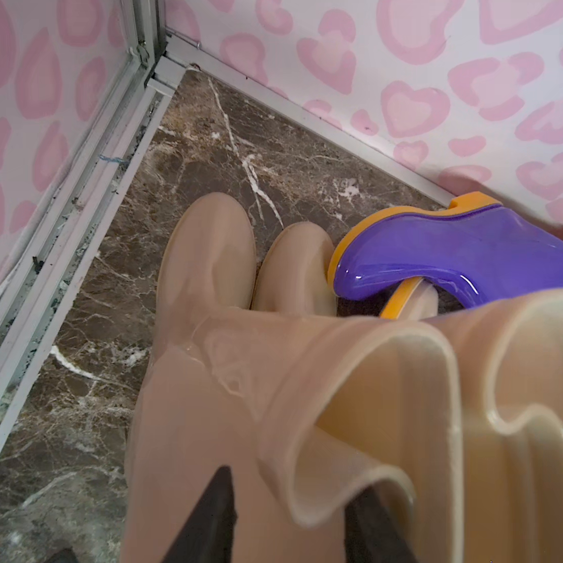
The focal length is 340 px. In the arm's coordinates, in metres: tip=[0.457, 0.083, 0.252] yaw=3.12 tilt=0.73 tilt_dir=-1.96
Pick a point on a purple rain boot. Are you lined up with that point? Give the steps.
Purple rain boot: pixel (473, 247)
Where the gripper would land if lowered straight down: (210, 402)
Offset right in the picture ≈ 0.231 m
Offset up in the picture ≈ 0.133 m
Picture right, in the arm's axes = (cos(yaw), sin(yaw)) = (cos(3.12), sin(3.12)) = (-1.000, 0.022)
Picture up, in the arm's axes = (-sin(yaw), cos(yaw)) = (-0.022, -1.000)
Move = offset right × picture right + offset up × picture up = 0.231 × (-1.000, 0.022) + 0.133 × (-0.022, -1.000) = (-0.234, -0.128) m
Goal = tip + move = (0.457, 0.083) + (-0.234, -0.128) = (0.223, -0.045) m
Distance to move = √((-0.234)² + (-0.128)²) = 0.267 m
Lined up (within 0.02 m)? 0.267 ≥ 0.02, so no
